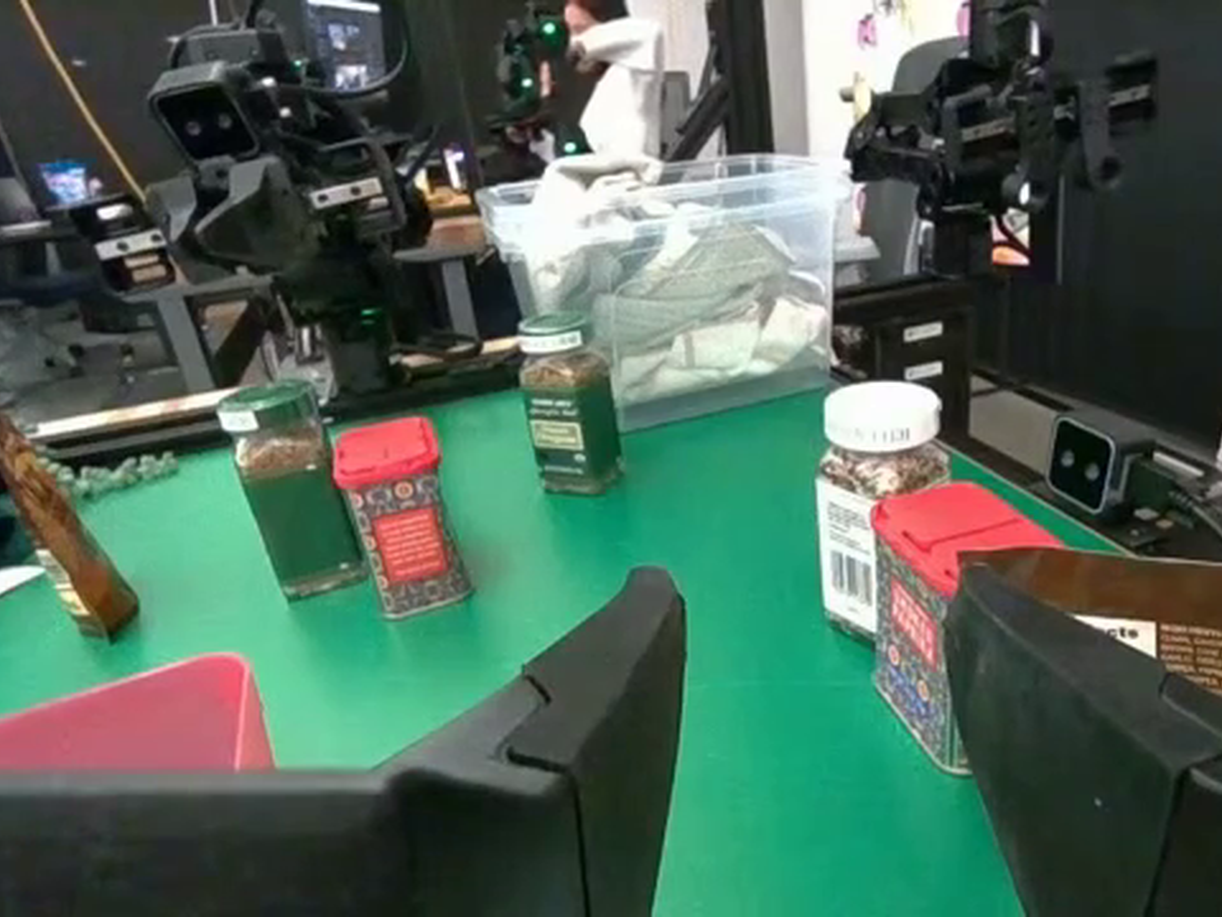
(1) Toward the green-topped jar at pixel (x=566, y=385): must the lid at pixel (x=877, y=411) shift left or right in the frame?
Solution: Left
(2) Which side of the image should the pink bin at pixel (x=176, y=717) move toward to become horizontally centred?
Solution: Right
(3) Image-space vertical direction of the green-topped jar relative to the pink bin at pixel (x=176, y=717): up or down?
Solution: Up
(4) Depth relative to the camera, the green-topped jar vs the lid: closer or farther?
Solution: Farther
